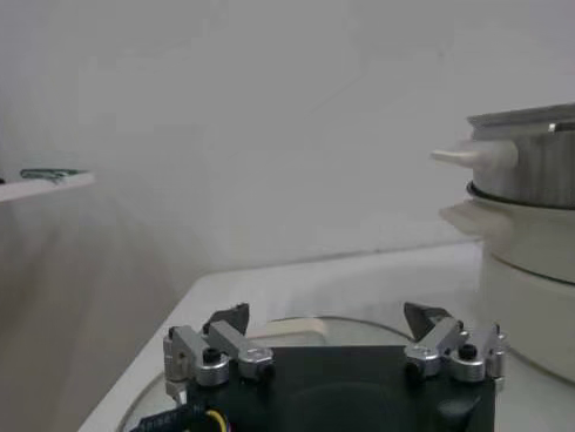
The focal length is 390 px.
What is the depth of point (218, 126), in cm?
65.9
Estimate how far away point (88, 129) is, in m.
0.662
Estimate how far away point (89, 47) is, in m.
0.633
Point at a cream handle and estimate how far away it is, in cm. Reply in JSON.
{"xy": [477, 155], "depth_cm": 31.1}
